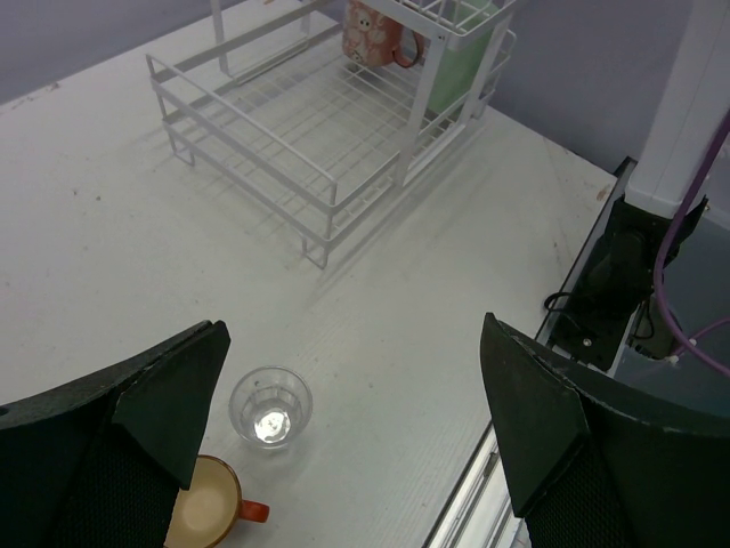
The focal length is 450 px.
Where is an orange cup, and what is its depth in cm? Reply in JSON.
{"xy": [203, 516], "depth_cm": 31.3}
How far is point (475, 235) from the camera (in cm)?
57.0
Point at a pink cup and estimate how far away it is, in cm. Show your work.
Position in the image: (376, 29)
Edge pixels: (343, 24), (414, 62)
Apparent size = sqrt((414 - 343)**2 + (62 - 24)**2) = 81 px
Physical size ~ 11.6 cm
Depth = focal length * physical size / apparent size = 450 * 11.6 / 81 = 64.4 cm
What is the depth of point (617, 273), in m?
0.462
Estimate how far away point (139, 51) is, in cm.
65.6
